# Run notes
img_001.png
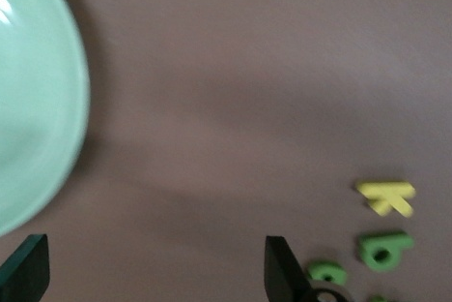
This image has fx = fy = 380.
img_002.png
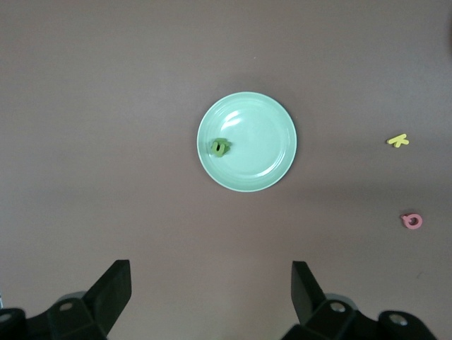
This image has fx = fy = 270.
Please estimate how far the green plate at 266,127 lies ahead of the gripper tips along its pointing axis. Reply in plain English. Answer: 16 inches along the approach axis.
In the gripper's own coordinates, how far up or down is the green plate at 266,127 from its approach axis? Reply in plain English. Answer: Nudge it 5 inches up.
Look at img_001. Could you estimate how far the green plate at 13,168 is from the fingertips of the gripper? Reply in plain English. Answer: The gap is 5 inches.
